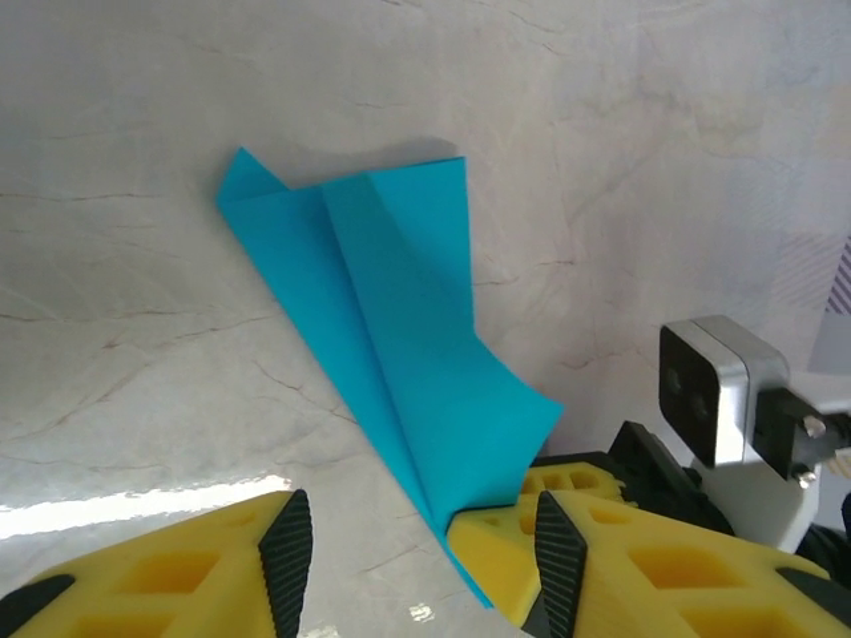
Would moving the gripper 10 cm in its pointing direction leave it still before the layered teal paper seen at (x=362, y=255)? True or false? False.
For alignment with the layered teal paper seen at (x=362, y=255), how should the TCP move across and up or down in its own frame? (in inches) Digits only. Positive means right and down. (-0.6, -1.0)
